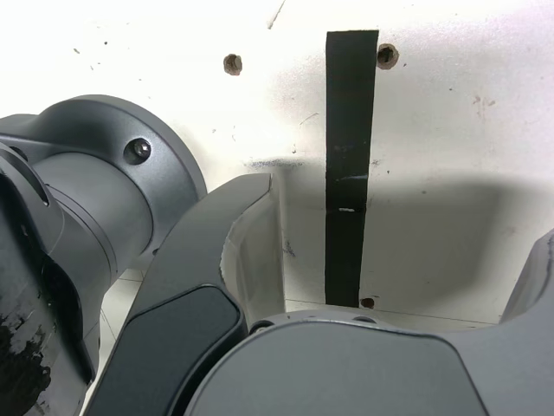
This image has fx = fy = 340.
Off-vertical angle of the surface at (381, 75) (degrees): 90 degrees
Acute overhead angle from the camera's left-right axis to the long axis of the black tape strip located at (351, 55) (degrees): 86 degrees
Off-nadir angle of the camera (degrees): 33 degrees
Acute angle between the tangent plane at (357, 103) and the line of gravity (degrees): 90 degrees
